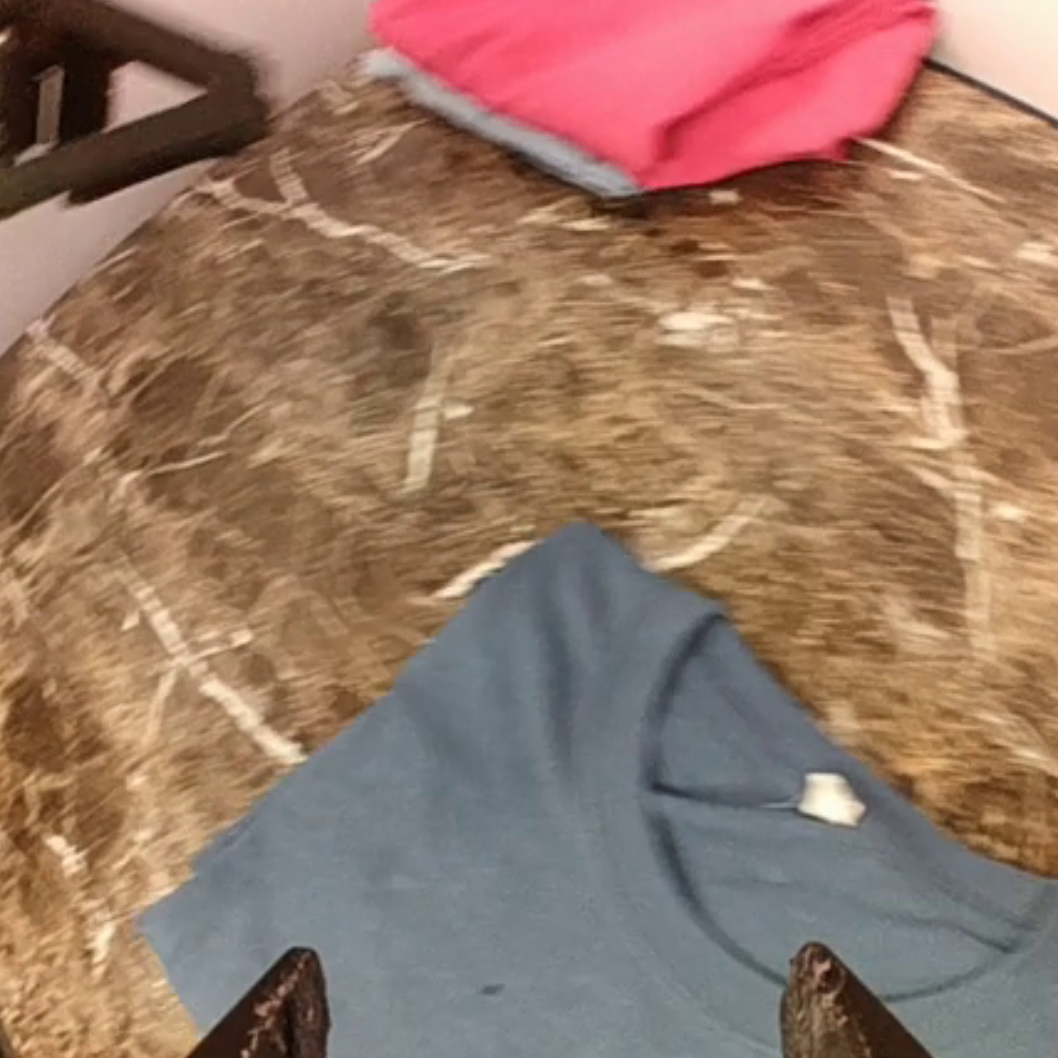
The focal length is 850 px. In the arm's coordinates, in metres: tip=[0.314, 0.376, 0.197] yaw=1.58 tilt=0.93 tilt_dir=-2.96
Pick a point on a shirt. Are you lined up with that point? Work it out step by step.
Shirt: at (600, 930)
Where the gripper would land if lowered vertically: (677, 966)
Offset right in the picture ≈ -0.023 m
Offset up in the picture ≈ 0.012 m
Picture right, in the arm's axes = (cos(yaw), sin(yaw)) = (cos(1.58), sin(1.58)) = (-0.009, 1.000)
Picture up, in the arm's axes = (-sin(yaw), cos(yaw)) = (-1.000, -0.009)
Move = offset right · picture right + offset up · picture up = -0.023 · (-0.009, 1.000) + 0.012 · (-1.000, -0.009) = (-0.012, -0.023) m
New position = tip + move = (0.314, 0.376) + (-0.012, -0.023) = (0.302, 0.353) m
Length of the move = √((-0.012)² + (-0.023)²) = 0.026 m
Lined up (within 0.02 m)? 0.026 ≥ 0.02, so no
